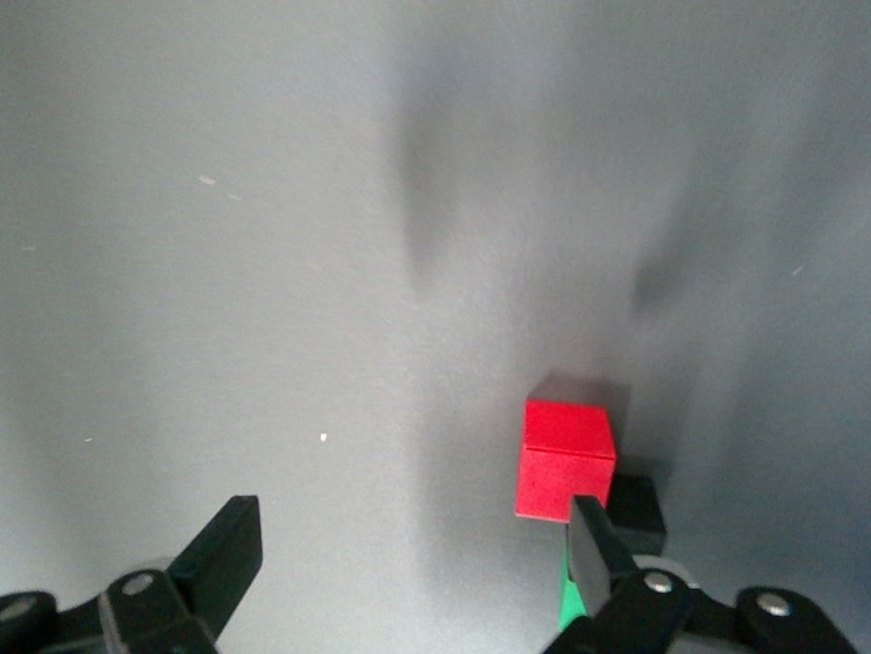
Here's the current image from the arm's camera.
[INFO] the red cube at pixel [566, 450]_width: 1.3 inches
